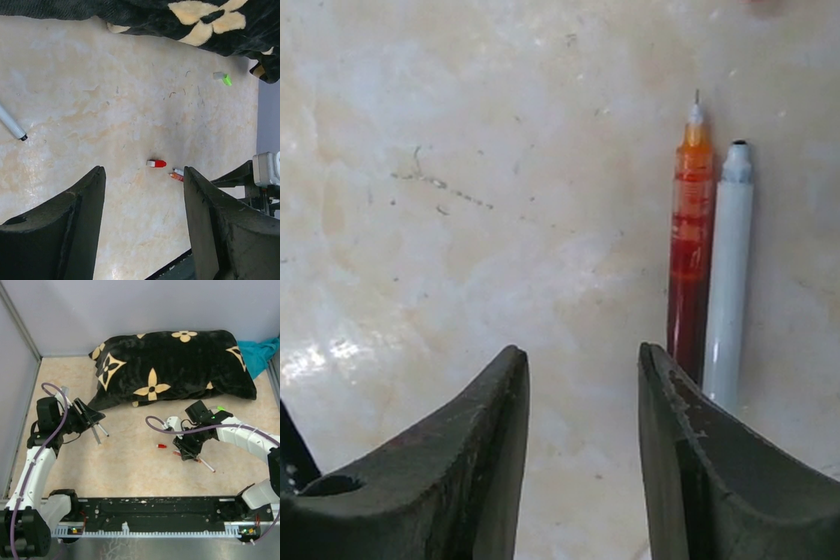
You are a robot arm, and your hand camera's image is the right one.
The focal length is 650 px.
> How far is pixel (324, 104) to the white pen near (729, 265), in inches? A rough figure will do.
5 inches
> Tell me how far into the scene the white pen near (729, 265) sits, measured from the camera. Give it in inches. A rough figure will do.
7 inches
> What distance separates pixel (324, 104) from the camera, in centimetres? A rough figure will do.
19 centimetres
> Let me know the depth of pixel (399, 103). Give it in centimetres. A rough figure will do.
19 centimetres
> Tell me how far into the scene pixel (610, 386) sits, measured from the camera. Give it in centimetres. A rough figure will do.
20 centimetres
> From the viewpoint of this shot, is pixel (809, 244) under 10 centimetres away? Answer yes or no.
no
